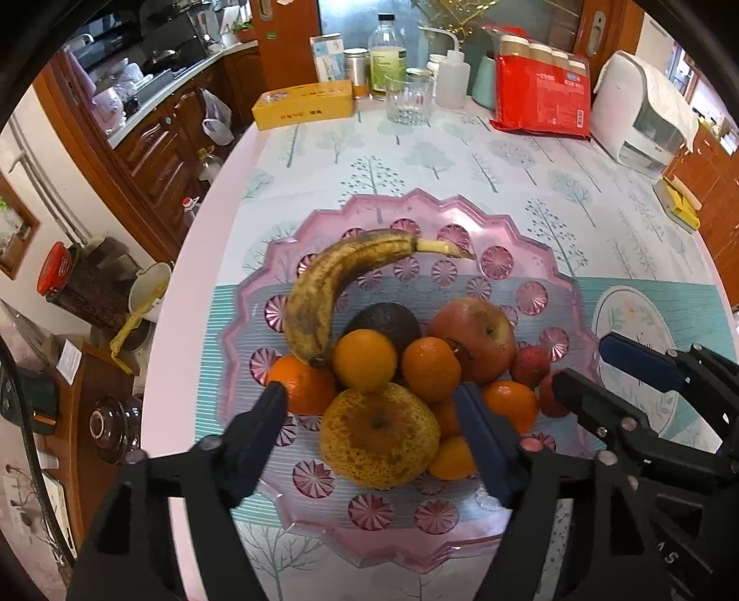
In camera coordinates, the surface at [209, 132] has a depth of 1177 mm.
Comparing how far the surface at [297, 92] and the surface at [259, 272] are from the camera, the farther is the surface at [297, 92].
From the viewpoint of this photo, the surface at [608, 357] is 118 mm away.
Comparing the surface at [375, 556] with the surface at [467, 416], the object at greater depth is the surface at [375, 556].
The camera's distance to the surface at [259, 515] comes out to 181 mm.
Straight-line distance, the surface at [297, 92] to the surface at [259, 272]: 439 mm.
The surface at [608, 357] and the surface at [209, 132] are 1809 mm apart.
